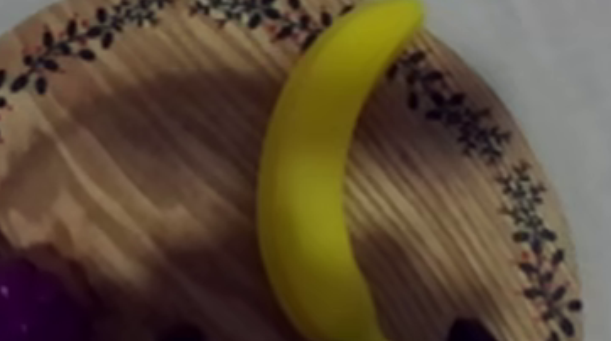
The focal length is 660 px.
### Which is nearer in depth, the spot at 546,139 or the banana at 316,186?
I'd say the banana at 316,186.

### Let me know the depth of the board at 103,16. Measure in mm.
About 259 mm from the camera.

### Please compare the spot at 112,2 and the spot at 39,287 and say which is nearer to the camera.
The spot at 39,287 is closer to the camera.

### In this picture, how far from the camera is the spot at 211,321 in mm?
Its depth is about 248 mm.

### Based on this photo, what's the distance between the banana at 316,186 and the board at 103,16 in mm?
The distance is about 117 mm.

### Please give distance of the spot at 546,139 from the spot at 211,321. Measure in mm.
Somewhere around 162 mm.

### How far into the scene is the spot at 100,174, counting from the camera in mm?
It's about 254 mm away.

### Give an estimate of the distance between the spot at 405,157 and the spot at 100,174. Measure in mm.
~122 mm

